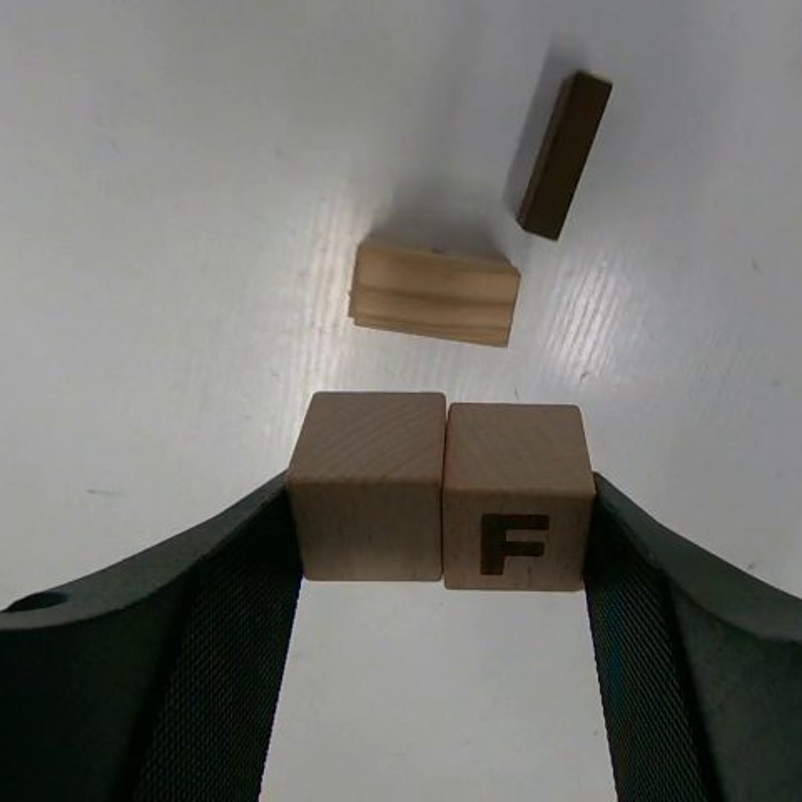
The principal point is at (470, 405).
how far is the tower from the camera along each axis (x right, y down, z forward)? give three numbers in cm. -> (-1.2, -4.2, 24.4)
